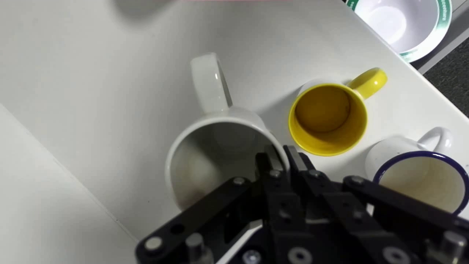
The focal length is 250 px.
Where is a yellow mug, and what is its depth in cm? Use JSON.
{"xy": [328, 116], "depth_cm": 35.1}
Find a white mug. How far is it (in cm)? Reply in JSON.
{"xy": [214, 149], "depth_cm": 21.7}
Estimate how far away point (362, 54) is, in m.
0.329
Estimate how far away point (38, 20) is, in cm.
45.8
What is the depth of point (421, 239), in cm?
9.7
